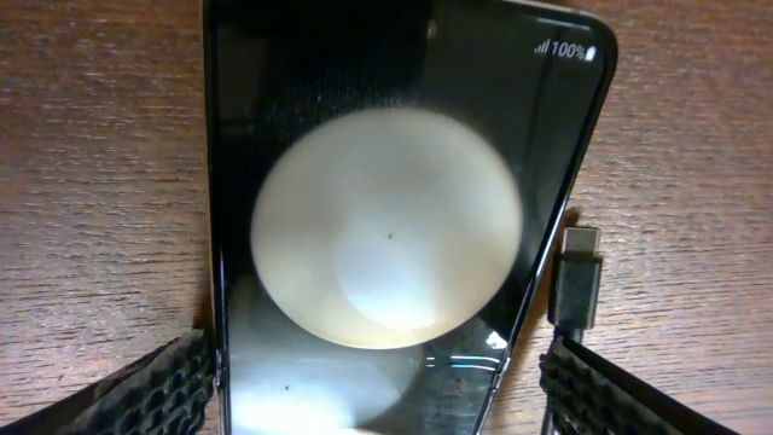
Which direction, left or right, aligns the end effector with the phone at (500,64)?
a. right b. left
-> a
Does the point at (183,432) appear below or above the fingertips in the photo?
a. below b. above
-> a
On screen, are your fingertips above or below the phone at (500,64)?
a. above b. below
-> b
